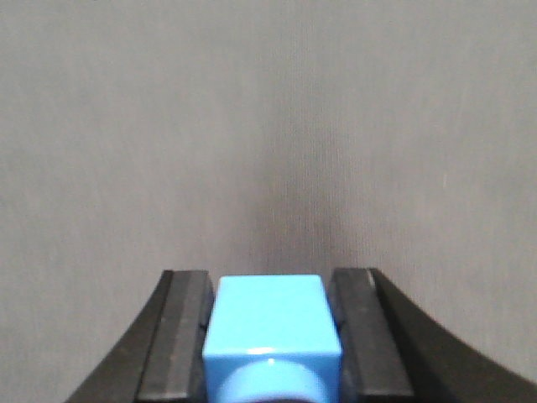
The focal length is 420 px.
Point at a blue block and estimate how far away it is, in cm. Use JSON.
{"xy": [268, 319], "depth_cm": 9.1}
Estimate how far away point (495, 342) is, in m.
0.281
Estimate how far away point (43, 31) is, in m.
0.451
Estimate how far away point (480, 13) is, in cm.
42.3
